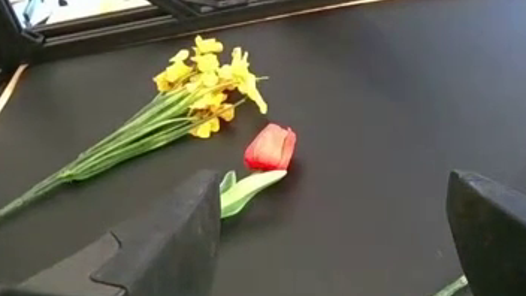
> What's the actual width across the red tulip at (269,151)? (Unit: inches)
Edge to edge, the red tulip at (269,151) spans 1.3 in.
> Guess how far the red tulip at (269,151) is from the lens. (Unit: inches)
The red tulip at (269,151) sits 14.2 in from the camera.
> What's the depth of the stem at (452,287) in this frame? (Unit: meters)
From the viewpoint of this photo, the stem at (452,287) is 0.277 m away.
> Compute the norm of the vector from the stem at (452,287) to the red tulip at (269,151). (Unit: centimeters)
The straight-line distance between the stem at (452,287) and the red tulip at (269,151) is 15.5 cm.
